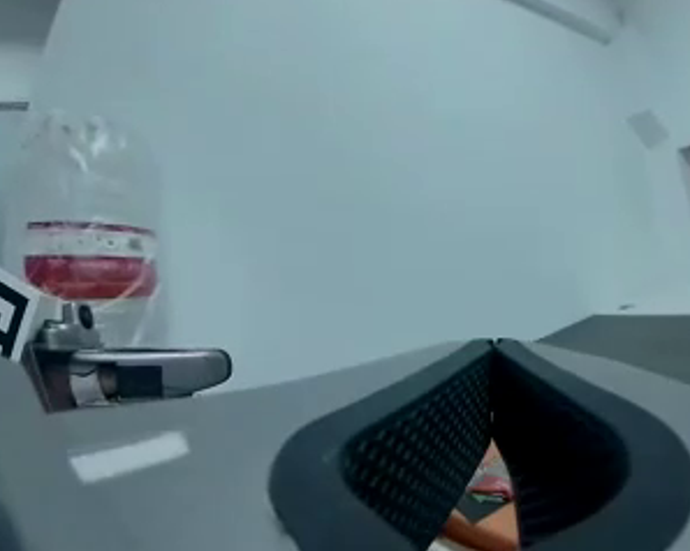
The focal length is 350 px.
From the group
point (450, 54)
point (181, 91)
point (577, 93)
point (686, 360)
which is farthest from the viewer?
point (577, 93)

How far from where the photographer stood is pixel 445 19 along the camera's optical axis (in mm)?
901

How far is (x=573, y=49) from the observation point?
1.037 meters

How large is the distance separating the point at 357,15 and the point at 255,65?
329 mm

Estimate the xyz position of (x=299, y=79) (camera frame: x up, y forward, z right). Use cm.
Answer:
(45.5, 81.1, -13.8)

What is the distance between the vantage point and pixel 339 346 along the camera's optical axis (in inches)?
33.51

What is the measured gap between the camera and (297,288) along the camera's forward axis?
2.728 feet

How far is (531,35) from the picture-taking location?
3.226 feet

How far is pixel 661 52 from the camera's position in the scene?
93.9 centimetres

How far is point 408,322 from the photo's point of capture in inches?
34.81

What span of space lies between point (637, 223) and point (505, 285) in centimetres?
77.4

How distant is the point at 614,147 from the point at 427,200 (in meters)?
0.943

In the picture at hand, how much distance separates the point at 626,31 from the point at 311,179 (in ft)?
5.523

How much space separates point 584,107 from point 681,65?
2.004 feet

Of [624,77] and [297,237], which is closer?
[297,237]

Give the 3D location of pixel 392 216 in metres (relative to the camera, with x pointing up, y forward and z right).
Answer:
(0.142, 0.872, 0.111)

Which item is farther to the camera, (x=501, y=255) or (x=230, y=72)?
(x=501, y=255)

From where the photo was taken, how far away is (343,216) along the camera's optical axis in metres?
0.848

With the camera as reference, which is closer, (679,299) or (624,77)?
(679,299)

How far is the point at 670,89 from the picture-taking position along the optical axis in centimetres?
96.3

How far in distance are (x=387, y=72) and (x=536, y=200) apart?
0.603m

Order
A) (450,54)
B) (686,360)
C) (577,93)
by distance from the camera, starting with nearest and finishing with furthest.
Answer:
(686,360) < (450,54) < (577,93)

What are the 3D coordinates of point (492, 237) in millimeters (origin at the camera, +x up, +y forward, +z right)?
(97, 937, 403)
